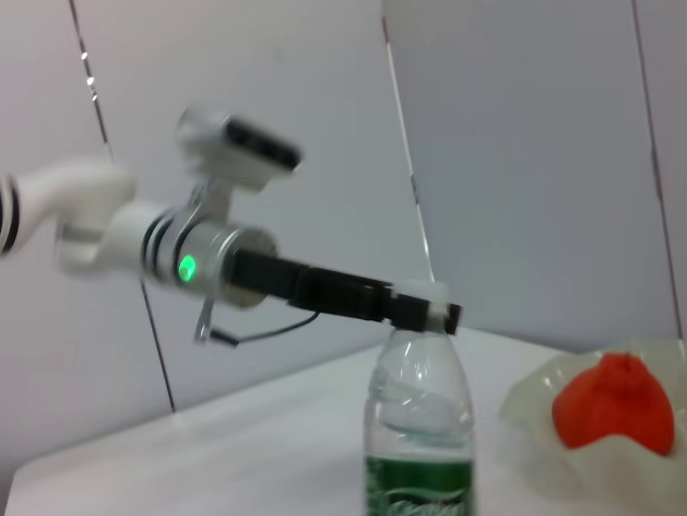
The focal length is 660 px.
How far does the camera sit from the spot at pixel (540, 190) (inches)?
30.2
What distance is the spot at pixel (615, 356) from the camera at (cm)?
49.0
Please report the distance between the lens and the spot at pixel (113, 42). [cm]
81.2
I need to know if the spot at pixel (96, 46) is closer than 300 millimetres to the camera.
No.
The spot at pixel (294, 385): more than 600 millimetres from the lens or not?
Yes.
